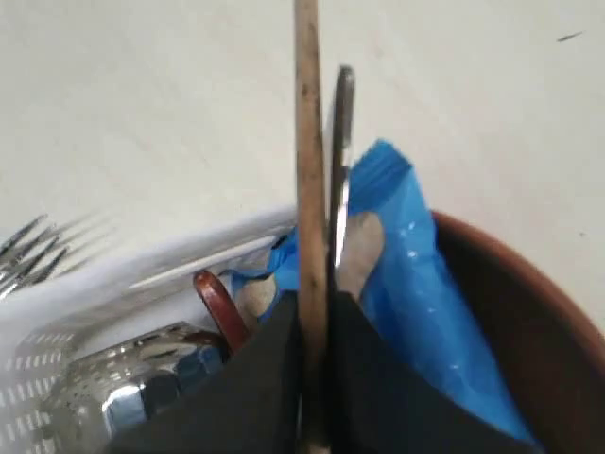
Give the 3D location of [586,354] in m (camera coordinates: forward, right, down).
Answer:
(0.104, 0.063, 0.032)

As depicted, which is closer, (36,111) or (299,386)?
(299,386)

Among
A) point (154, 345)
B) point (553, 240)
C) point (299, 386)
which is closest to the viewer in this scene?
point (299, 386)

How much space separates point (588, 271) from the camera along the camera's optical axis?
273 mm

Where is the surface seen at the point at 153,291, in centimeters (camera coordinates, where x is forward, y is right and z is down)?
(21.1, -6.7, 3.8)

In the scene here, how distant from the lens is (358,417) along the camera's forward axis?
6.3 centimetres

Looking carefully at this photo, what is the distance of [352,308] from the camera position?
0.349ft

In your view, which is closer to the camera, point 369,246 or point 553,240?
point 369,246

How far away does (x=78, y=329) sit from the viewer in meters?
0.202

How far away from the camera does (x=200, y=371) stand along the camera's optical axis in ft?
0.504

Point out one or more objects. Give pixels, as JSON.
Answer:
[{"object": "chopstick", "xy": [304, 170]}]

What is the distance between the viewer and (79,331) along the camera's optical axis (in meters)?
0.203

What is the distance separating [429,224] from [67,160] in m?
0.173

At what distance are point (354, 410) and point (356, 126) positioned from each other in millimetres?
204

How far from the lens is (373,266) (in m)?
0.118

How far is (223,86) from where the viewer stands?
0.787 ft

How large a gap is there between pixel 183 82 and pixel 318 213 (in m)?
0.159

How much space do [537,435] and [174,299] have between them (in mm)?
154
